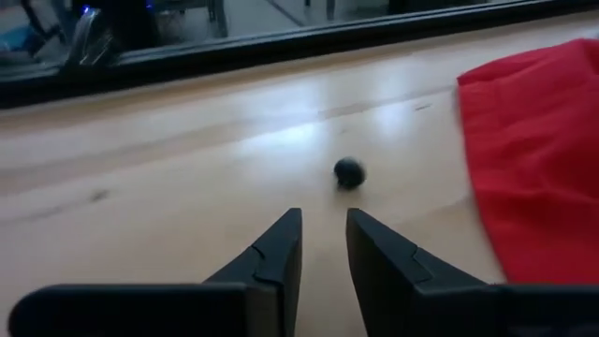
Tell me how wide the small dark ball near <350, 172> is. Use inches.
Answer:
0.5 in
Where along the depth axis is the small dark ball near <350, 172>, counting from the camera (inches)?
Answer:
5.7 in
